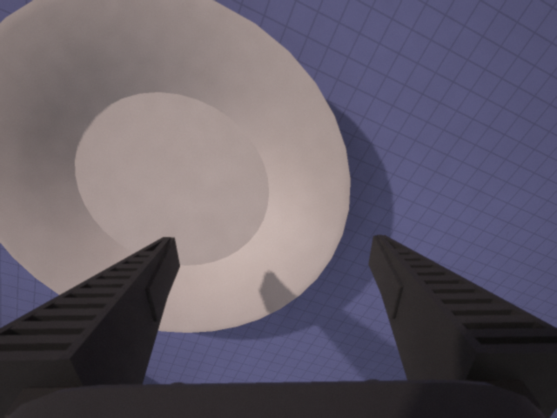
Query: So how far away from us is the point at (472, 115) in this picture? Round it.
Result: I'd estimate 0.13 m.
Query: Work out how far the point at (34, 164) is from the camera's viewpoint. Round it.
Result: Depth: 0.13 m.
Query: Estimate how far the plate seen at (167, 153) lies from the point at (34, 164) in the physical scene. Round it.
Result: Roughly 0.05 m.
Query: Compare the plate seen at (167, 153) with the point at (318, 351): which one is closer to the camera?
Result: The closer one is the plate seen at (167, 153).
